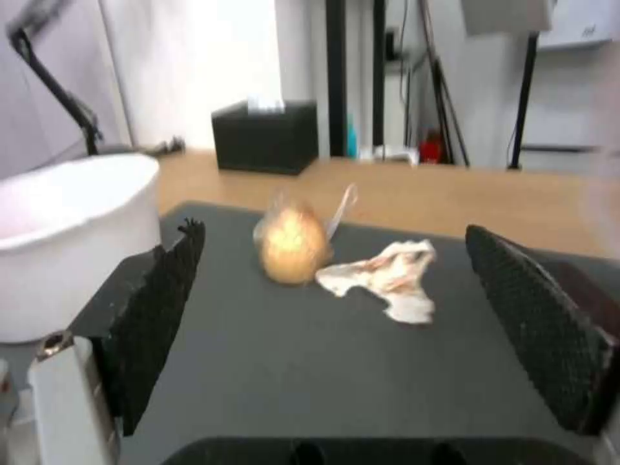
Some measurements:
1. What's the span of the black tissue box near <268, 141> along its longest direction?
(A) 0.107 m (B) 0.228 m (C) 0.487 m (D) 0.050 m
B
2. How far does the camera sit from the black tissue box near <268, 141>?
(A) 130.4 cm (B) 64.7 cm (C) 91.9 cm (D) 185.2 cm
B
